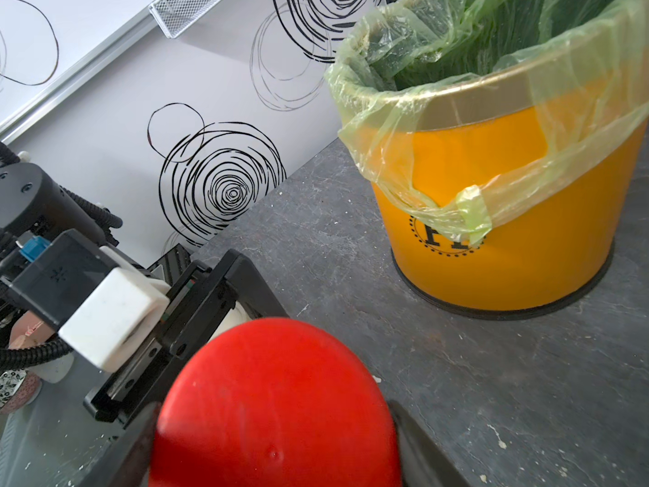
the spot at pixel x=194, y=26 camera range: 55.5 centimeters
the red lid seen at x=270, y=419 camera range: 7.4 centimeters
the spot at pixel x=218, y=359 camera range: 7.9 centimeters
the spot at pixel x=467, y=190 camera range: 24.4 centimeters
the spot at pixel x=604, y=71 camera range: 19.3 centimeters
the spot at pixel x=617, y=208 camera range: 31.8 centimeters
